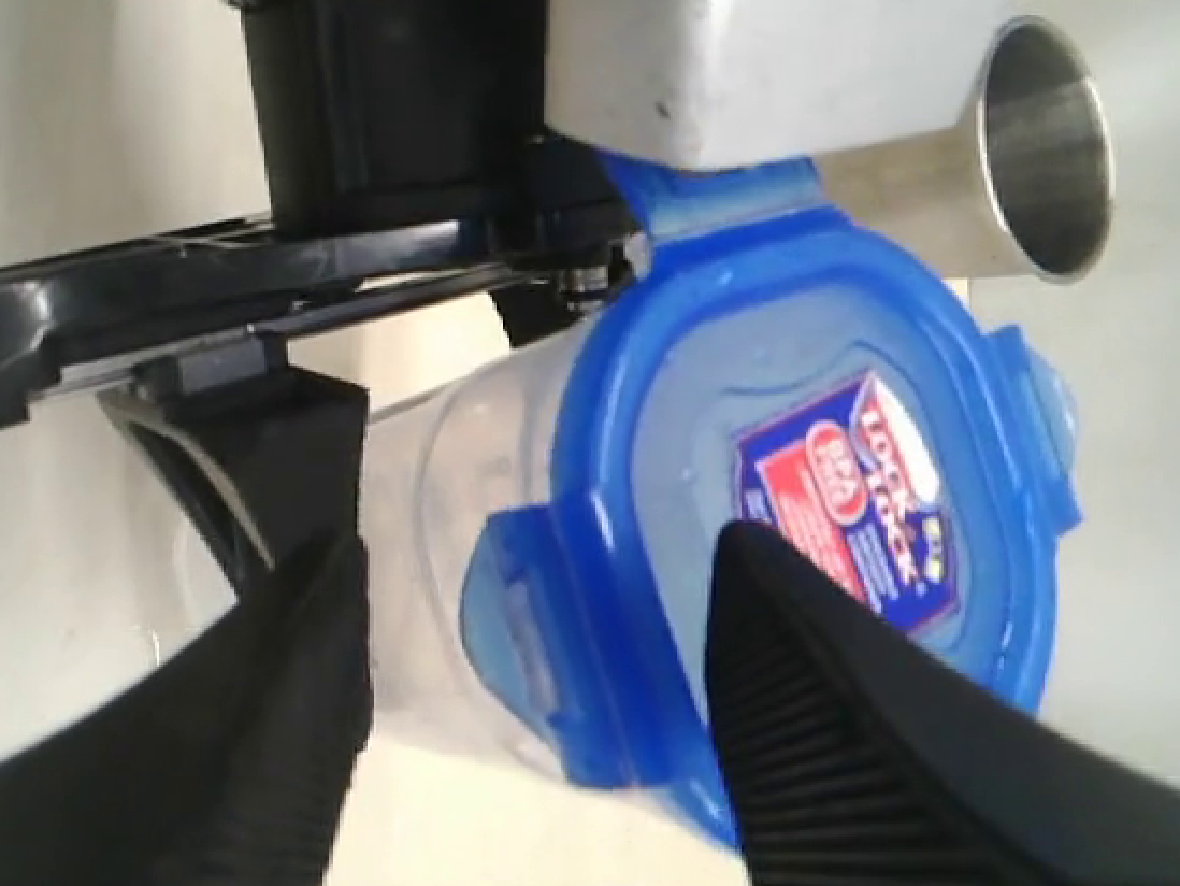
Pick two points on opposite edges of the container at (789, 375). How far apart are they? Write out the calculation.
True span ≈ 8.6 cm
Edges: (631, 789), (822, 206)
Span in pixels = √((822 − 631)² + (789 − 206)²) = 613 px
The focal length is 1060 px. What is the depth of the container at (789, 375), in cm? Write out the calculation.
Depth = focal length × true span ÷ span in pixels = 1060 × 8.6 ÷ 613 = 14.9 cm
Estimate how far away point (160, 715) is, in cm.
7.5
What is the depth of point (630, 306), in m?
0.14
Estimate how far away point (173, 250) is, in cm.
15.5
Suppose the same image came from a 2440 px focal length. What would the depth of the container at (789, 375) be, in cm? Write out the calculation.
Depth = focal length × true span ÷ span in pixels = 2440 × 8.6 ÷ 613 = 34.2 cm
